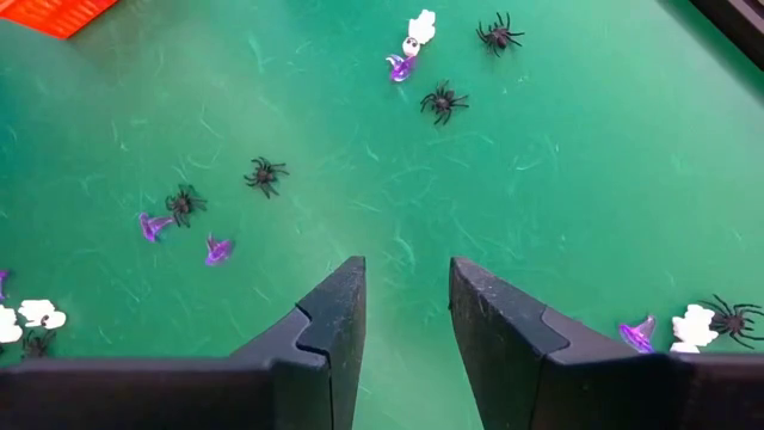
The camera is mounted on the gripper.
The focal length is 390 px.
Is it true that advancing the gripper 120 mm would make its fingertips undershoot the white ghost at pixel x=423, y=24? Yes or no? Yes.
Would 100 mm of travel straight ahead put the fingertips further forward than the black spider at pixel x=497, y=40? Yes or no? No.
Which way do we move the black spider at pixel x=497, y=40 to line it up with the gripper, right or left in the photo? Left.
